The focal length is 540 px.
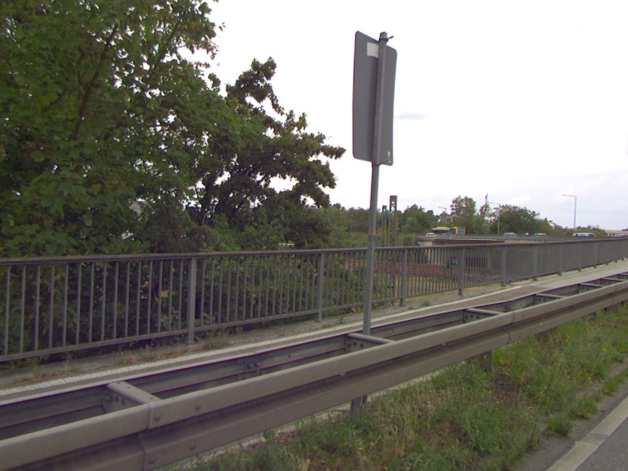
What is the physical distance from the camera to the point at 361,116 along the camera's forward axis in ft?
13.2

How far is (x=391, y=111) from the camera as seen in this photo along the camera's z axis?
4399 mm

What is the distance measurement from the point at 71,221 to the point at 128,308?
9.75 ft

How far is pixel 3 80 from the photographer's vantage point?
562cm

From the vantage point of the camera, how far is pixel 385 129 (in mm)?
4230

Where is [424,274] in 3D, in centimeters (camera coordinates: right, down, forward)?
(197, 69, 1028)

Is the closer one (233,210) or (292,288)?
(292,288)

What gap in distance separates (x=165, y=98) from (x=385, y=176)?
3.42 m

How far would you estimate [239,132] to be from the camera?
7.83 m

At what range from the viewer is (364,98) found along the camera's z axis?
4089mm

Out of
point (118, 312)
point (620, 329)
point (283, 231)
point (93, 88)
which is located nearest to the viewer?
point (93, 88)

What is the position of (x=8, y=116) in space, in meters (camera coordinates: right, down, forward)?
(-3.25, -1.22, 5.39)

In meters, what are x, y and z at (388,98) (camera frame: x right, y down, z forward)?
(0.58, -1.04, 4.39)

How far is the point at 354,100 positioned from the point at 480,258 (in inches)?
352

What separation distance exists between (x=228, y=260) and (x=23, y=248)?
3.22 meters

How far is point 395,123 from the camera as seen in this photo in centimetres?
444

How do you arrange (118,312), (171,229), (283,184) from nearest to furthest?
1. (118,312)
2. (171,229)
3. (283,184)

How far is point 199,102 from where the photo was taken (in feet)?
22.0

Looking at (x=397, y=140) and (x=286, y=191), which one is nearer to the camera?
(x=397, y=140)

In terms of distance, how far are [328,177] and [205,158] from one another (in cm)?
245

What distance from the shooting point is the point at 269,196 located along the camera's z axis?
39.6 ft

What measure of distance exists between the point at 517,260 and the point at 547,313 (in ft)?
27.2

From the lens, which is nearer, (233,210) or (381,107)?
(381,107)
